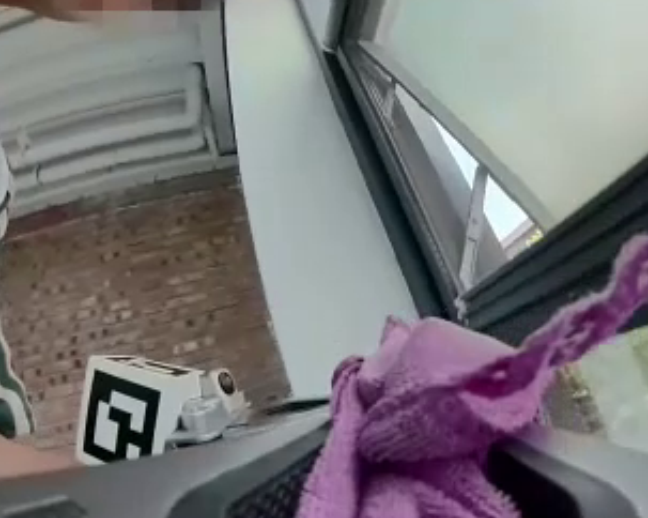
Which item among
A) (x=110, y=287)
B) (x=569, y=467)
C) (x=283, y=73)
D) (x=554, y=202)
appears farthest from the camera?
(x=110, y=287)

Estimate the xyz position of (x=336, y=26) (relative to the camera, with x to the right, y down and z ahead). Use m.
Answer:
(0.005, -0.564, 0.696)

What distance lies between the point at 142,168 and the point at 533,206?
201.3 centimetres

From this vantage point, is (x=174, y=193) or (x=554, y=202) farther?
(x=174, y=193)

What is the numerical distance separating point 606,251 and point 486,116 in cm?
45.0

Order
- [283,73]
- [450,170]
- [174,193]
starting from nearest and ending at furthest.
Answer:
[450,170], [283,73], [174,193]

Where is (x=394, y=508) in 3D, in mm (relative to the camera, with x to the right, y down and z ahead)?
(14, 63, 69)

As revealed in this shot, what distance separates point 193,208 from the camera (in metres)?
1.892

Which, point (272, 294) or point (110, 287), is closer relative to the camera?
point (272, 294)

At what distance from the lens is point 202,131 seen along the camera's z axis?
5.685 ft

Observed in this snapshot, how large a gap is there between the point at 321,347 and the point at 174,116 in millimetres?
1633

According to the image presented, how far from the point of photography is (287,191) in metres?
0.618

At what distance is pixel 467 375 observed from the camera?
0.242ft

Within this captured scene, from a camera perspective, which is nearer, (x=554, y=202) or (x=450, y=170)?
(x=554, y=202)

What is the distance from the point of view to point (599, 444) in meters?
0.056

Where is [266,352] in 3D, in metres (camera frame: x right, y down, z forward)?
(-0.290, 0.450, 1.593)

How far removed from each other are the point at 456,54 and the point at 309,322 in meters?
0.593

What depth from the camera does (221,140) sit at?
198.1 centimetres

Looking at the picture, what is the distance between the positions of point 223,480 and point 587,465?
0.082 m

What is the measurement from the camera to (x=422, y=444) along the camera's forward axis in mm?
75

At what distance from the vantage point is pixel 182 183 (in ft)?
6.422

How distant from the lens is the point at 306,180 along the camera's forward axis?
0.632 m

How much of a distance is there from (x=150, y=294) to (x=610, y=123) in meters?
1.927
